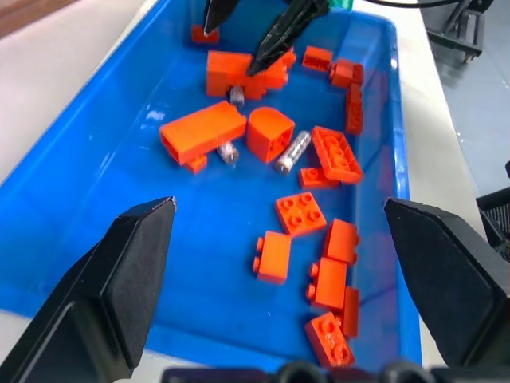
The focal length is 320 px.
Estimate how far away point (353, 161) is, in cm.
25.4
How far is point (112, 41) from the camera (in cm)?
33.7
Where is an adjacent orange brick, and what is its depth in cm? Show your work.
Pixel: (272, 265)
Edges: (267, 281), (277, 233)
Apparent span = √((277 - 267)² + (281 - 233)²) = 49 px
True span ≈ 3.2 cm
Distance from the camera = focal length × true span / apparent span = 320 × 3.2 / 49 = 20.9 cm
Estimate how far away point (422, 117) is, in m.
0.334
